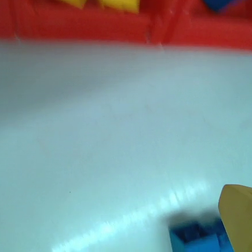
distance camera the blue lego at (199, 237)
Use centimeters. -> 20.3
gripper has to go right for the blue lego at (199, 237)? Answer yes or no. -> Yes.
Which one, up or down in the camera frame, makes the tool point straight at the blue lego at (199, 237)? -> down
